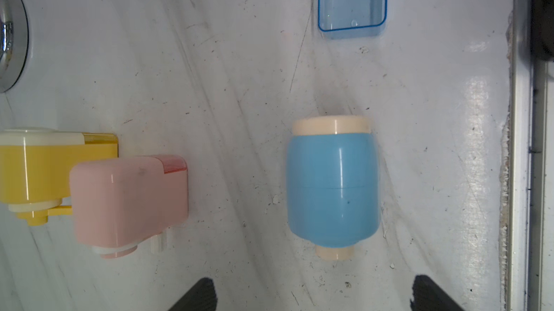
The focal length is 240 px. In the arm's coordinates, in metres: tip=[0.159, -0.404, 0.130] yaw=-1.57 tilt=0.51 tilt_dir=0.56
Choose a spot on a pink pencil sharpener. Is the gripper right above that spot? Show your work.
Pink pencil sharpener: at (131, 193)
Going straight down, the gripper lands at: (318, 246)
Error right in the picture ≈ -0.157 m
Error up in the picture ≈ 0.015 m
Picture right, in the arm's axes = (cos(yaw), sin(yaw)) = (cos(-1.57), sin(-1.57)) = (0.001, -1.000)
Picture up, in the arm's axes = (-sin(yaw), cos(yaw)) = (1.000, 0.001)
Move = error right × picture right + error up × picture up = -0.157 × (0.001, -1.000) + 0.015 × (1.000, 0.001) = (0.015, 0.157) m
Goal = tip + move = (0.159, -0.404) + (0.015, 0.157) = (0.174, -0.247) m
Distance to move = √(0.015² + 0.157²) = 0.158 m
Lined up (within 0.02 m)? 0.158 ≥ 0.02, so no
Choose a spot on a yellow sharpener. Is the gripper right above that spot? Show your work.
Yellow sharpener: at (36, 154)
Going straight down, the gripper lands at: (318, 246)
Error right in the picture ≈ -0.259 m
Error up in the picture ≈ 0.043 m
Picture right, in the arm's axes = (cos(yaw), sin(yaw)) = (cos(-1.57), sin(-1.57)) = (0.001, -1.000)
Picture up, in the arm's axes = (-sin(yaw), cos(yaw)) = (1.000, 0.001)
Move = error right × picture right + error up × picture up = -0.259 × (0.001, -1.000) + 0.043 × (1.000, 0.001) = (0.043, 0.259) m
Goal = tip + move = (0.159, -0.404) + (0.043, 0.259) = (0.202, -0.145) m
Distance to move = √(0.043² + 0.259²) = 0.263 m
Lined up (within 0.02 m)? 0.263 ≥ 0.02, so no
